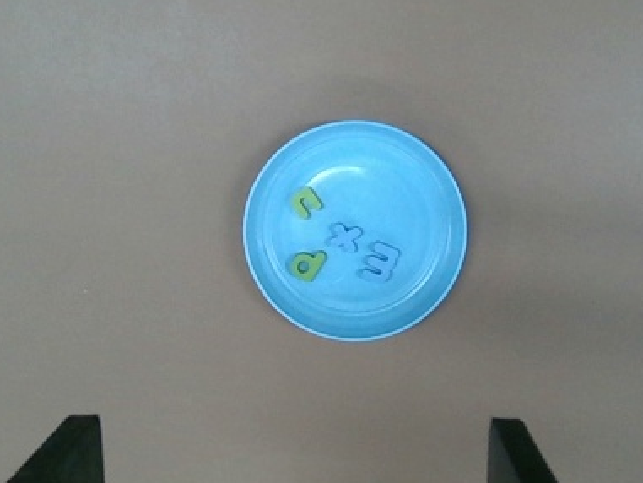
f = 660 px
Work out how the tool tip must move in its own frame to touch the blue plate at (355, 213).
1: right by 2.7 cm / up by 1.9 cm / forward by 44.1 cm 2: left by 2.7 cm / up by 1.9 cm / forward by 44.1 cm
1

